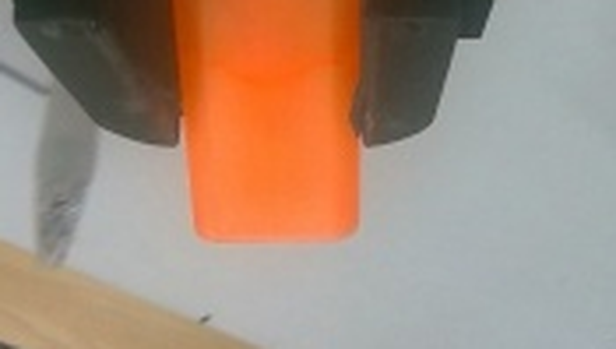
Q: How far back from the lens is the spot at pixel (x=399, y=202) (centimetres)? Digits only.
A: 33.9
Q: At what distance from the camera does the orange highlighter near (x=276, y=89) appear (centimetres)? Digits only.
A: 8.7
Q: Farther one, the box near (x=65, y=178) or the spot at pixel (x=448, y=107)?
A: spot at pixel (x=448, y=107)
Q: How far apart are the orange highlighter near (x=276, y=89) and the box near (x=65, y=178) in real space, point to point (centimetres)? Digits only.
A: 7.5
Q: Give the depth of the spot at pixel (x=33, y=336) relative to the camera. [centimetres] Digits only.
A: 43.2
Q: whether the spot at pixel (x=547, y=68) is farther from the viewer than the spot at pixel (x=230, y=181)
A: yes
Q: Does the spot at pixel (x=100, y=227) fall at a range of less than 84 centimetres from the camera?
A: yes
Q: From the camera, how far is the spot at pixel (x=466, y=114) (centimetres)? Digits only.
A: 30.4
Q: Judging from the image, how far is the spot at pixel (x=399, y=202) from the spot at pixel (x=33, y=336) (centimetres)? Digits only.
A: 22.3
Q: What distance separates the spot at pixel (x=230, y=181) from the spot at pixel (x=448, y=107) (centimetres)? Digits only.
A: 22.0
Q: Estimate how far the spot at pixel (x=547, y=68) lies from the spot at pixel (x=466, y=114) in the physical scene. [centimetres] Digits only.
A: 3.6
